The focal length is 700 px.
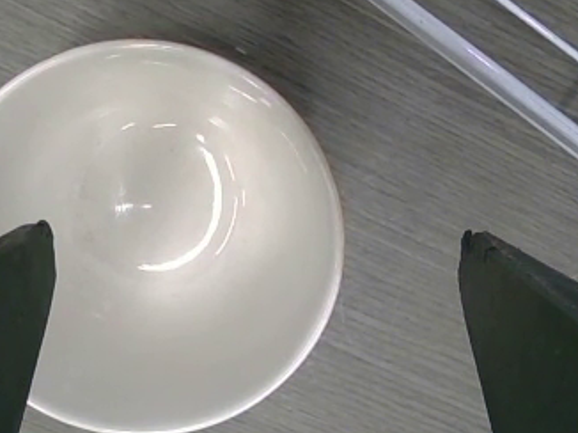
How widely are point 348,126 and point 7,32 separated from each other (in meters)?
0.127

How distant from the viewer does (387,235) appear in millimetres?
268

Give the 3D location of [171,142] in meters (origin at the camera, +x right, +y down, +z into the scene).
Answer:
(-0.042, -0.026, 0.245)

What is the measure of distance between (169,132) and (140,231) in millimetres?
38

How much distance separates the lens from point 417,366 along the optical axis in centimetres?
28.4

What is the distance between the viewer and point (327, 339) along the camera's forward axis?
10.92 inches

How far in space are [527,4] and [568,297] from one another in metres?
0.174

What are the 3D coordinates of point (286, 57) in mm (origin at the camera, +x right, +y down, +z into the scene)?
(-1, -57, 248)

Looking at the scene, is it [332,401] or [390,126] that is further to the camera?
[332,401]

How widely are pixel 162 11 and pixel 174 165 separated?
5.5 centimetres

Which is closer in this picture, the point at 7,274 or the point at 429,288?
the point at 7,274

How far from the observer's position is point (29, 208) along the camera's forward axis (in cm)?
22.7

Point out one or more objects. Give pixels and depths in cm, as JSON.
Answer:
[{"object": "white bowl", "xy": [140, 233], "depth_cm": 25.3}]

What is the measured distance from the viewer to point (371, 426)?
28.9cm

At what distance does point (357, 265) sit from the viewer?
0.887 ft

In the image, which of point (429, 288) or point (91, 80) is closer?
point (91, 80)

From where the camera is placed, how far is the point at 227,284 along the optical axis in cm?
24.7

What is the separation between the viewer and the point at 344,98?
0.253 metres
